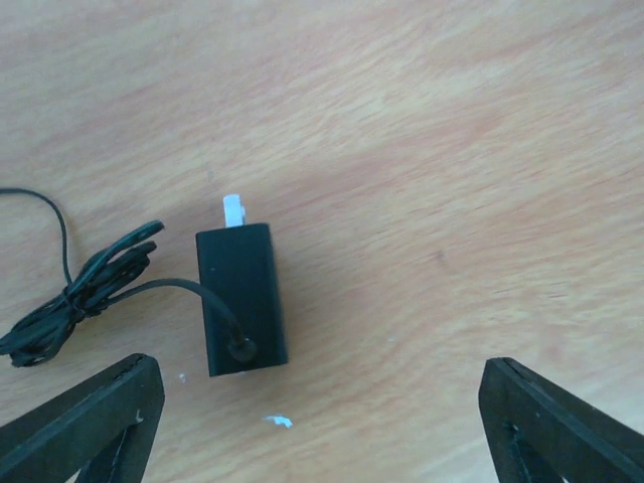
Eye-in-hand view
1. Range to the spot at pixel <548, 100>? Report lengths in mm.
182 mm
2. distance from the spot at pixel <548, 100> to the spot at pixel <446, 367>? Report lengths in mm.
132 mm
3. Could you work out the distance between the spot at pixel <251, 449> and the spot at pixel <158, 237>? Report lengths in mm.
95 mm
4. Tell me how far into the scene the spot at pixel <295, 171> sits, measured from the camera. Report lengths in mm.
177 mm
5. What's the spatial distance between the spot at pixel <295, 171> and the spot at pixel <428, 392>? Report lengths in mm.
107 mm
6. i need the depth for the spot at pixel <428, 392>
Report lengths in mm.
152 mm
